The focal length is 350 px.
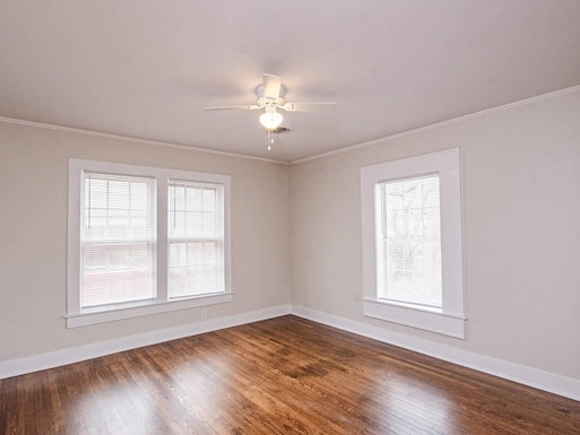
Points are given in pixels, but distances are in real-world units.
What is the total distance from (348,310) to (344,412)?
224 cm

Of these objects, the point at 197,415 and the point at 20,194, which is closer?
the point at 197,415

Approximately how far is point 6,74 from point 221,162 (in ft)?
9.29

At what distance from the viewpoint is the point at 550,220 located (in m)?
3.13

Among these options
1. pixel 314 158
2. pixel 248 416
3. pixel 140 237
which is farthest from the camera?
pixel 314 158

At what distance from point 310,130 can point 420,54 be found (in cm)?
186

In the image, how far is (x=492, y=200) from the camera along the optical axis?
3.50 metres

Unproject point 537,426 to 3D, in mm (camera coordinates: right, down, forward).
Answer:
(1760, 1489, 2574)

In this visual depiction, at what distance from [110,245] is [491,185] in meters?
4.20

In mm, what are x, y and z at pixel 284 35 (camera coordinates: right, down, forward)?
(-36, -1063, 2042)

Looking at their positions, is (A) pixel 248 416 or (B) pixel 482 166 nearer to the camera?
(A) pixel 248 416

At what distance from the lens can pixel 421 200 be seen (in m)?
4.15

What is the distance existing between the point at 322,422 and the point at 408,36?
8.78 ft

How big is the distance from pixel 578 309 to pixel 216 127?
12.3 feet

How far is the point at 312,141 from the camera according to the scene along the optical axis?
180 inches

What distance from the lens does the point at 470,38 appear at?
7.04 ft

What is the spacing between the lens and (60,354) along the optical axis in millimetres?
3700

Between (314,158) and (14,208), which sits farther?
(314,158)

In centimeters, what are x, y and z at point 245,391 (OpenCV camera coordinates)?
(-39, 153, 310)

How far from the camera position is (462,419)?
266 cm

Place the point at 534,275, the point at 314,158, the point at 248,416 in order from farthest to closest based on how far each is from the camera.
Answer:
the point at 314,158 > the point at 534,275 > the point at 248,416

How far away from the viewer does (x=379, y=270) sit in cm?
456

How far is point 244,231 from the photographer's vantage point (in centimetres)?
534
